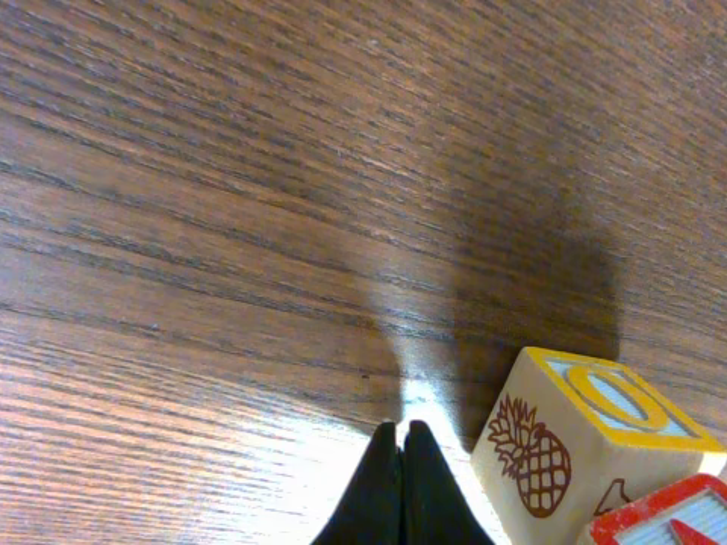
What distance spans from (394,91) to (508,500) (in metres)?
0.078

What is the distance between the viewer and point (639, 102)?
0.087 m

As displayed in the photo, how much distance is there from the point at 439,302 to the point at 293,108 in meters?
0.043

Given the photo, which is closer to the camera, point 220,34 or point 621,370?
point 220,34

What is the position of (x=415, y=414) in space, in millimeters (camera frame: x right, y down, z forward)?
(11, 30, 102)

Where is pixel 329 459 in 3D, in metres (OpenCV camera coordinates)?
(-0.007, 0.038, 0.102)

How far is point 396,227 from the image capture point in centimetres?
8.6

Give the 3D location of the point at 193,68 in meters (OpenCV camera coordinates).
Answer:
(-0.024, -0.029, 0.072)

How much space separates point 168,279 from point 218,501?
4.8 centimetres

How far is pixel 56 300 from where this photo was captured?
3.14 inches

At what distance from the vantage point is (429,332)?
9.5 centimetres

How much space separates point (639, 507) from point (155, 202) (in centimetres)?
8.9

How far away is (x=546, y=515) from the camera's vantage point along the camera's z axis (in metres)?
0.083

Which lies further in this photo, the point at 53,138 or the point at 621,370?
the point at 621,370

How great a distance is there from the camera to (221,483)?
9.8cm

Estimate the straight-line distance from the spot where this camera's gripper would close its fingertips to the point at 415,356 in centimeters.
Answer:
1.8

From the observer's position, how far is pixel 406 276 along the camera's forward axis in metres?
0.090

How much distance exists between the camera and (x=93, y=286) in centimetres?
8.0

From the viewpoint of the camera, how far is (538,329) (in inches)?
3.96

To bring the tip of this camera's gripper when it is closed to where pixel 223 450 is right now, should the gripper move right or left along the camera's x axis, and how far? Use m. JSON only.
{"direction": "left", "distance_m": 0.034}

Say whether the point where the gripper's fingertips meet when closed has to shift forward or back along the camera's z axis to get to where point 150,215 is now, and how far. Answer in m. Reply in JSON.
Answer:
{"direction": "back", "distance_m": 0.017}

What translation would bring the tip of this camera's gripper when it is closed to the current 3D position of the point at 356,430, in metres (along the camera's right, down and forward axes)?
(-0.009, -0.002, 0.005)

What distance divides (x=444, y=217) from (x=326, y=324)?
29 millimetres

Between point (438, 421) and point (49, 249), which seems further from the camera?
point (438, 421)
